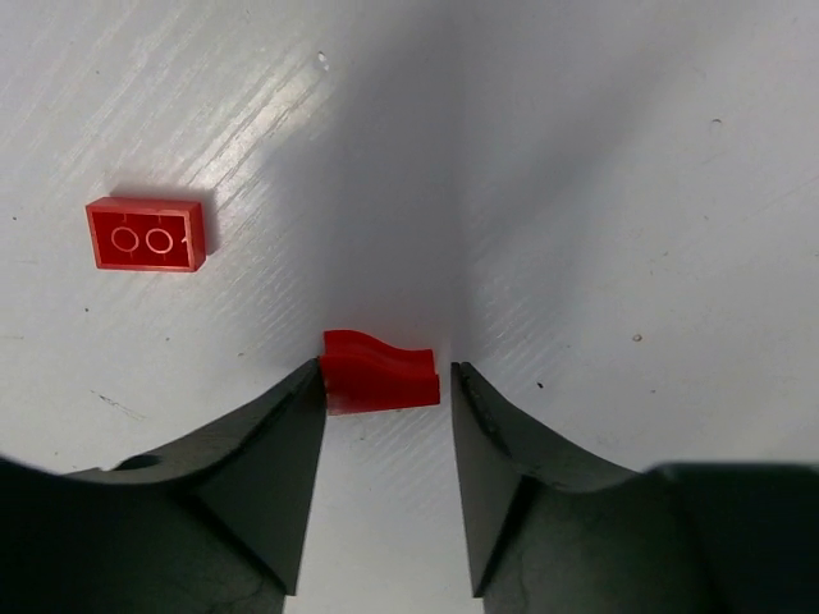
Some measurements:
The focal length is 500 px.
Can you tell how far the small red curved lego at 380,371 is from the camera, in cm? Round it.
about 14 centimetres
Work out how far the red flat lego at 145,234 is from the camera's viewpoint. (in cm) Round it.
about 12 centimetres
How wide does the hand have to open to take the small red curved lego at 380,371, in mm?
about 21 millimetres
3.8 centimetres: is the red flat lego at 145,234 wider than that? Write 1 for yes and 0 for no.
0
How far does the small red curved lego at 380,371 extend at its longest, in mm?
about 32 millimetres
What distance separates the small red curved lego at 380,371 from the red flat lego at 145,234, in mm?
about 69 millimetres
